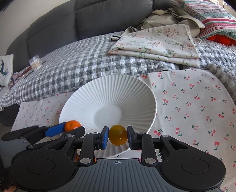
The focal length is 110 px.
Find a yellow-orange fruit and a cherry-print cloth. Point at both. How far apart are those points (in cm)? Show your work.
Yellow-orange fruit: at (118, 134), depth ≈ 12.8 cm
Cherry-print cloth: at (191, 106), depth ≈ 20.8 cm
Offset in the image plane ≈ 16.8 cm
Depth offset = 20.8 − 12.8 = 8.0 cm
Total distance = √(offset in the image plane² + depth offset²) = √(16.8² + 8.0²) = 18.6 cm
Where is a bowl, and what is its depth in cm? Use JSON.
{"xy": [112, 91], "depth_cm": 27.9}
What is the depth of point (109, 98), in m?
0.28
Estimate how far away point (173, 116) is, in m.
0.21
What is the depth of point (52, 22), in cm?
61.8
